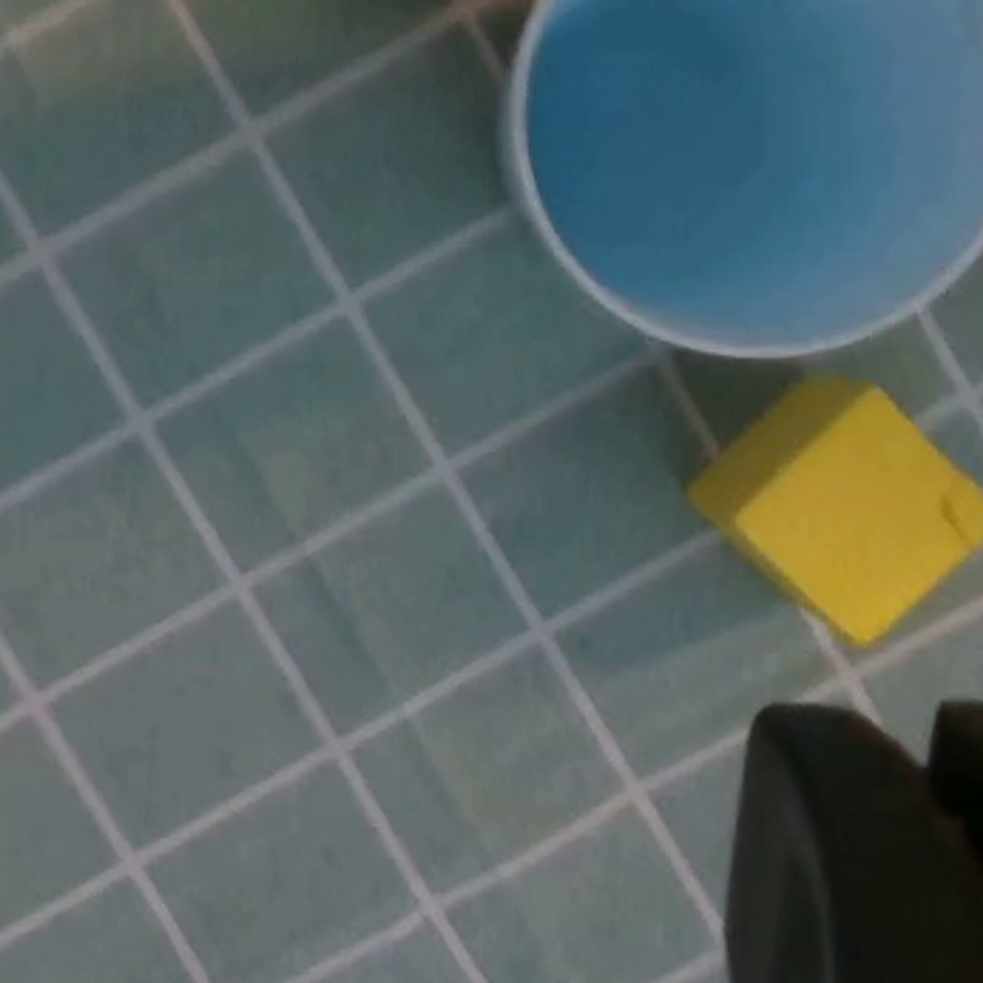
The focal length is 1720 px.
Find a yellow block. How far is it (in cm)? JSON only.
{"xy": [833, 492], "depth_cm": 30.6}
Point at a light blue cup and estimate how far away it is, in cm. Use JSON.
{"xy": [777, 83], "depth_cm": 32.4}
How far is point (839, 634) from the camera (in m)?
0.315
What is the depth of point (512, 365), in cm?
33.9
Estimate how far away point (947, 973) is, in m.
0.082
